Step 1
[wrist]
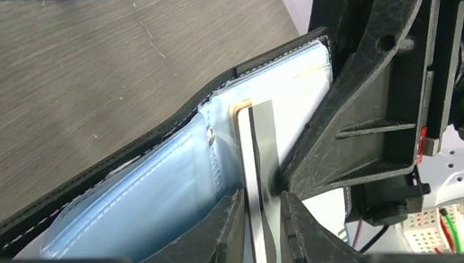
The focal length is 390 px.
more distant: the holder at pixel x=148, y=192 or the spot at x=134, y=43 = spot at x=134, y=43
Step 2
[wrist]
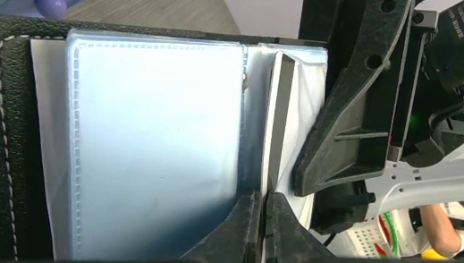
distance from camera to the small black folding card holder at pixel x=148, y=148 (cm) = 12
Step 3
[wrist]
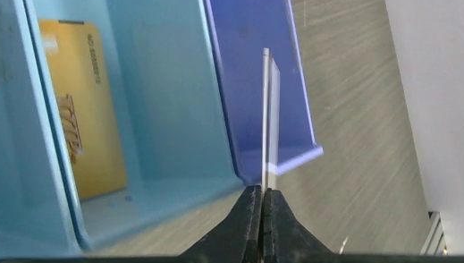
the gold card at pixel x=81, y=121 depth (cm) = 20
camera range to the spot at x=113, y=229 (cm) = 14
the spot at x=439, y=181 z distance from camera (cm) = 60
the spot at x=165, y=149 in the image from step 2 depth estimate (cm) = 12
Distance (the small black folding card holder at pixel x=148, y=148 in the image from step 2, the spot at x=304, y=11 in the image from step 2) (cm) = 15
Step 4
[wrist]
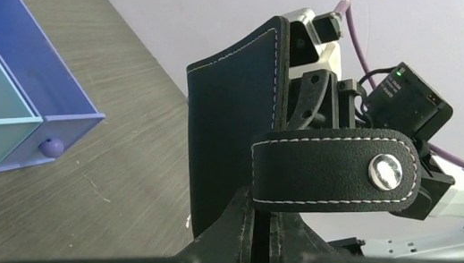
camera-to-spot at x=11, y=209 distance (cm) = 33
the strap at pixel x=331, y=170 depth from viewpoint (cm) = 9
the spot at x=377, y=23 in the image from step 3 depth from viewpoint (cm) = 52
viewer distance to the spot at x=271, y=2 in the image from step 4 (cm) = 72
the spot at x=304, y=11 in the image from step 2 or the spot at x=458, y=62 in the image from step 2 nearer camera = spot at x=304, y=11 in the image from step 2
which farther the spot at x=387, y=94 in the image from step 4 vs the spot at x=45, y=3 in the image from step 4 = spot at x=45, y=3 in the image from step 4
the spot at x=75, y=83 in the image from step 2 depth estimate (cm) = 11
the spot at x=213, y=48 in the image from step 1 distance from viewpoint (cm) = 46
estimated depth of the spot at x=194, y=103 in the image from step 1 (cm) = 12
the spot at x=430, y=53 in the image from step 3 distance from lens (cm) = 55
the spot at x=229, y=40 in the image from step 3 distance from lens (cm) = 26
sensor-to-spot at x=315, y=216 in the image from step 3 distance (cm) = 36
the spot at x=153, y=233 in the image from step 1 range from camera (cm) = 11
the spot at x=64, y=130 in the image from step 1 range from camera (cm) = 28
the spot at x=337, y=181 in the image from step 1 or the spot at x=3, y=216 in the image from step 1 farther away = spot at x=3, y=216 in the image from step 1
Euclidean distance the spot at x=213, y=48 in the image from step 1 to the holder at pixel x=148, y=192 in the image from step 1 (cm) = 37
